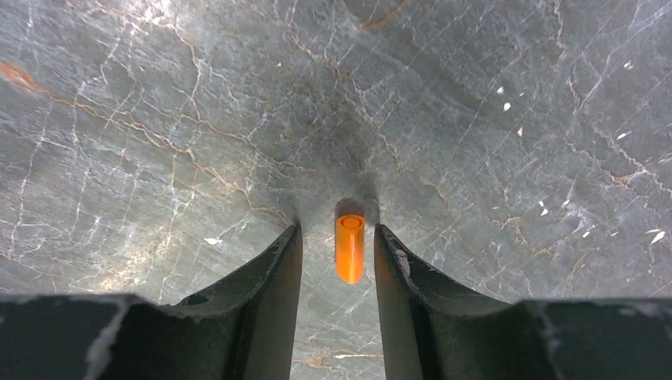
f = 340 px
Where is the orange cap at (349, 248) left-right relative to the gripper fingers, and how far?
0.5 centimetres right

